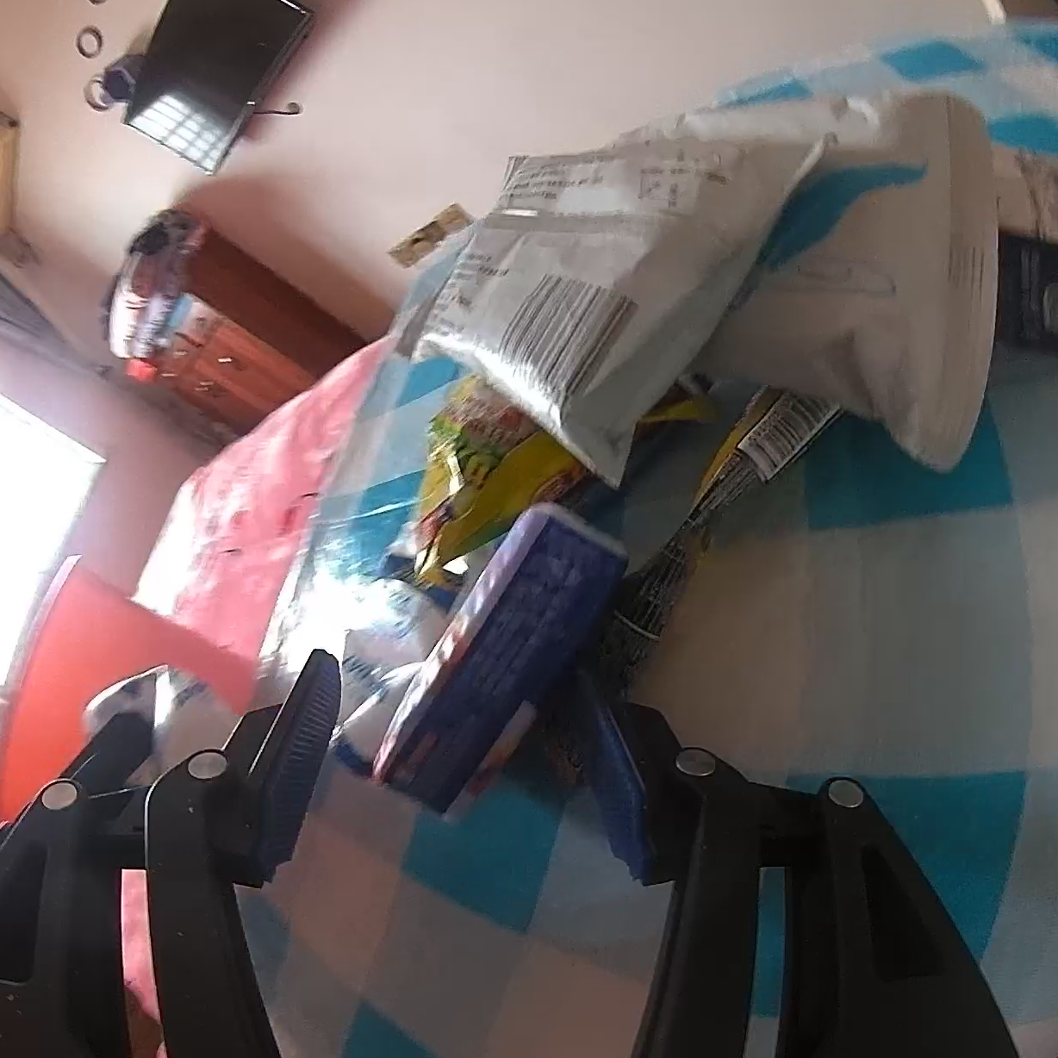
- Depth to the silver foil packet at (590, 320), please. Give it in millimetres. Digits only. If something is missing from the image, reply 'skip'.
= 122
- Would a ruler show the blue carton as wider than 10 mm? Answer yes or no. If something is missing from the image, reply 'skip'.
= yes
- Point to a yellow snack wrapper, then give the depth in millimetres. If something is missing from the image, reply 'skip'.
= (497, 467), 163 mm
